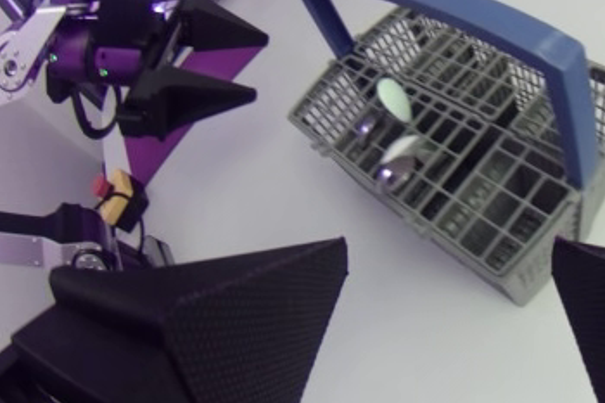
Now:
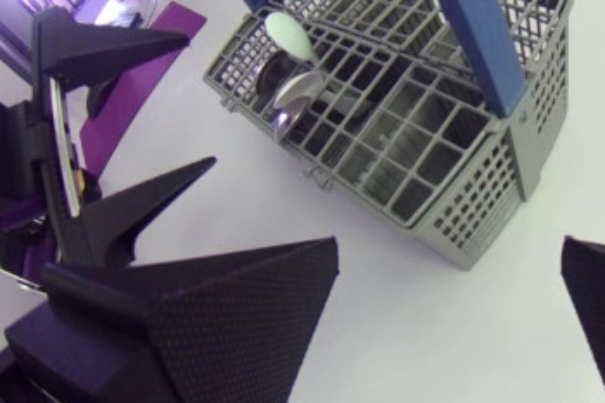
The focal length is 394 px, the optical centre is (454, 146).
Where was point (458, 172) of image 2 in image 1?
[543, 233]
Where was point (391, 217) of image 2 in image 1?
[485, 266]
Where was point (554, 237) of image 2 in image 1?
hidden
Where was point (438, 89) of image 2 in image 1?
[526, 160]
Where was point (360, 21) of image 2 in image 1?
[451, 87]
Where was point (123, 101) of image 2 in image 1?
hidden
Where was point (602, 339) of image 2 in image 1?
on the gripper
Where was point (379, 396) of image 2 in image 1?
out of view
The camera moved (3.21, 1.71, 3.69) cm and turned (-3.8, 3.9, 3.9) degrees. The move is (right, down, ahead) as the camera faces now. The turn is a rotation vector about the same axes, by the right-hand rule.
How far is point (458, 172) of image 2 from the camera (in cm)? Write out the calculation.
Match in image 1: (543, 233)
Lens distortion: small
With the camera's turn undone = (543, 233) rotated by (3.8, -3.9, -3.9) degrees = (519, 200)
Parallax in x = 519 - 458 = 61 px
Pixels from centre = 519 - 454 = 65 px
Depth = (focal length * move right - pixels from centre * move ahead) / parallax = (394 * 3.21 - 65 * 3.69) / 61 = (1264.74 - 239.85) / 61 = 1024.89 / 61 = 16.8 cm
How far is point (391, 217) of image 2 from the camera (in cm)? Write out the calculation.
Match in image 1: (485, 266)
Lens distortion: small
With the camera's turn undone = (485, 266) rotated by (3.8, -3.9, -3.9) degrees = (465, 236)
Parallax in x = 465 - 391 = 74 px
Pixels from centre = 465 - 454 = 11 px
Depth = (focal length * move right - pixels from centre * move ahead) / parallax = (394 * 3.21 - 11 * 3.69) / 74 = (1264.74 - 40.59) / 74 = 1224.15 / 74 = 16.5 cm
